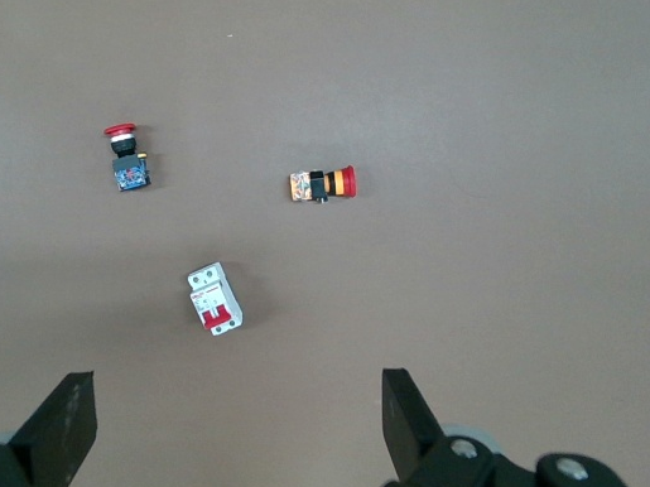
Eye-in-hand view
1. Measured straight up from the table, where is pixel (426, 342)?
Its height is 0.000 meters.
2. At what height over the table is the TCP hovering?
The drop is 0.447 meters.
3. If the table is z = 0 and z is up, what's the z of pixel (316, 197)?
It's 0.025 meters up.
